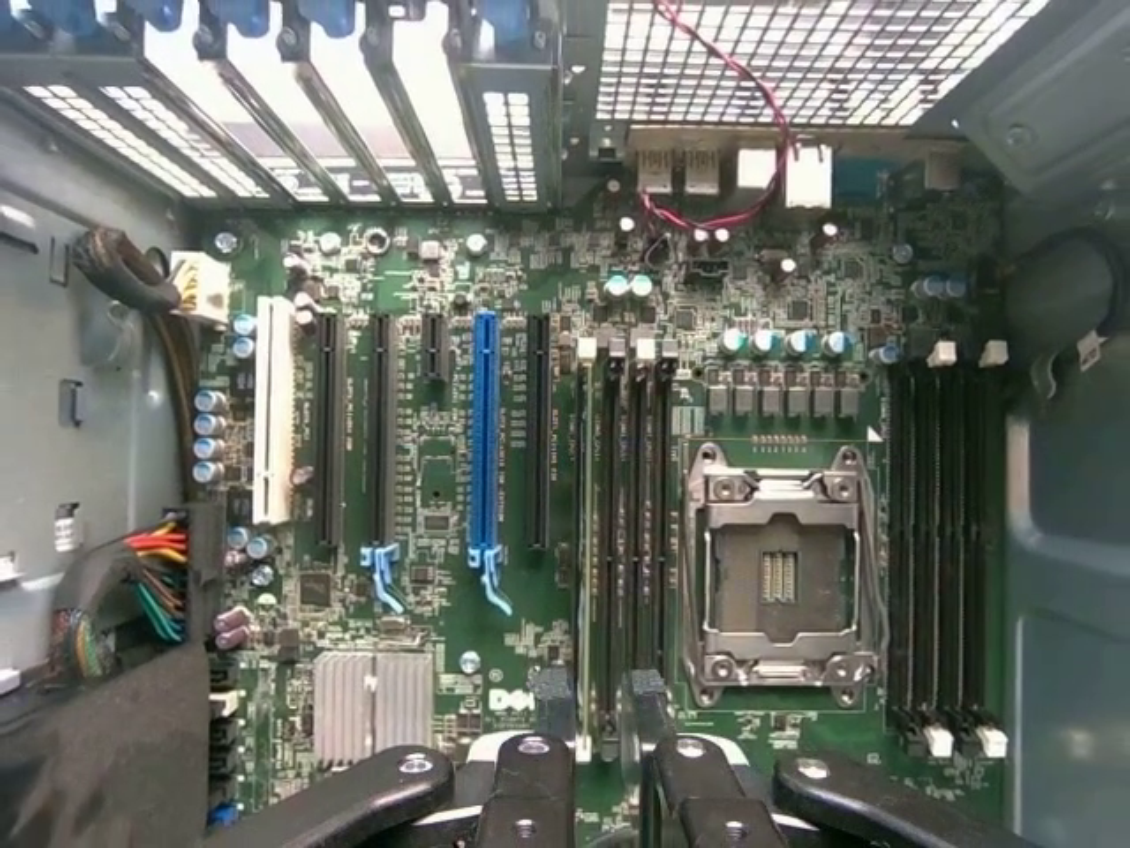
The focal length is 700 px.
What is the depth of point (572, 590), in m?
0.275
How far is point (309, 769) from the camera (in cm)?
27.3
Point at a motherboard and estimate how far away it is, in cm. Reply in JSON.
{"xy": [594, 442], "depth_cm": 27.4}
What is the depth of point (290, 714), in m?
0.273
